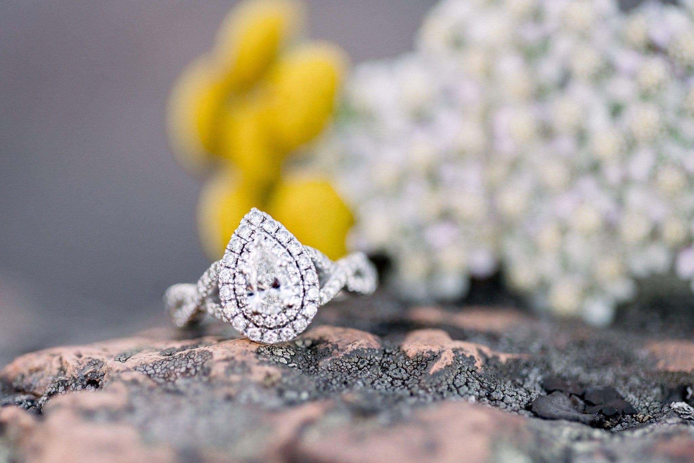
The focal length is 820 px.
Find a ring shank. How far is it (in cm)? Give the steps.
Pixel: (328, 271)
Edge pixels: (166, 304), (374, 269)
Apparent size = √((374 − 166)² + (304 − 269)²) = 211 px
Physical size ≈ 2.1 cm
Depth = focal length × physical size ÷ apparent size = 820 × 2.1 ÷ 211 = 8.2 cm
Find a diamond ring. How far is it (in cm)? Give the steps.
Pixel: (268, 282)
Edge pixels: (164, 299), (374, 268)
Apparent size = √((374 − 164)² + (299 − 268)²) = 212 px
Physical size ≈ 1.9 cm
Depth = focal length × physical size ÷ apparent size = 820 × 1.9 ÷ 212 = 7.3 cm
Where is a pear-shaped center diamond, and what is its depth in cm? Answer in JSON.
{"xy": [267, 281], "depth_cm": 7.4}
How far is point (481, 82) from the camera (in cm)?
9.5
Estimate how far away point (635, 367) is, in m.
0.079
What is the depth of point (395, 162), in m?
0.099
